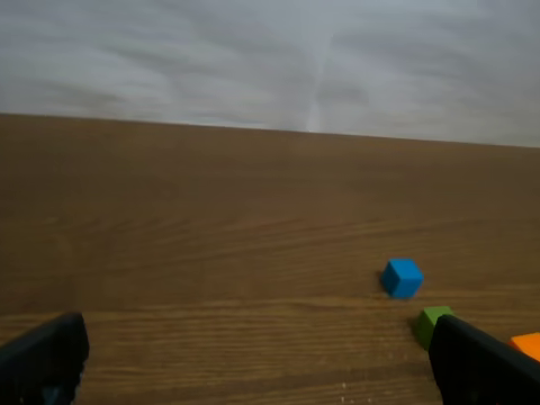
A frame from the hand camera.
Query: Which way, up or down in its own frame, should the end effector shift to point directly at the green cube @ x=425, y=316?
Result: down
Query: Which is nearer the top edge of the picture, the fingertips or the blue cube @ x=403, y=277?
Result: the blue cube @ x=403, y=277
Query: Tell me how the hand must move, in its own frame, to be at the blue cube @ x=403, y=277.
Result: 12.7 centimeters to the right, 14.2 centimeters down and 21.4 centimeters forward
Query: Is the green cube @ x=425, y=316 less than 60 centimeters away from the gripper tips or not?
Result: yes
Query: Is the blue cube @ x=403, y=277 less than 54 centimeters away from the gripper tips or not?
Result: yes
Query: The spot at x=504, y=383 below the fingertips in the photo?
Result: yes
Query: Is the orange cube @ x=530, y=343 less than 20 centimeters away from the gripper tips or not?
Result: no
